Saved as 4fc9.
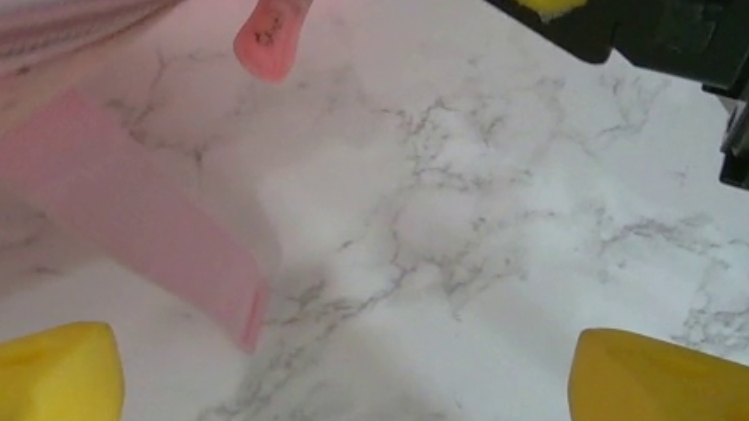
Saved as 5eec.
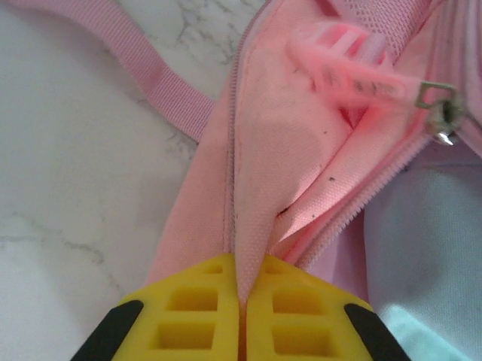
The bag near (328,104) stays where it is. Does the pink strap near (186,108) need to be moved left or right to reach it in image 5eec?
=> Right.
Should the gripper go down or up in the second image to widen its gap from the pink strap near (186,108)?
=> Down.
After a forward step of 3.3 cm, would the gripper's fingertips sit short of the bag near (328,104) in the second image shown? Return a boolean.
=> True
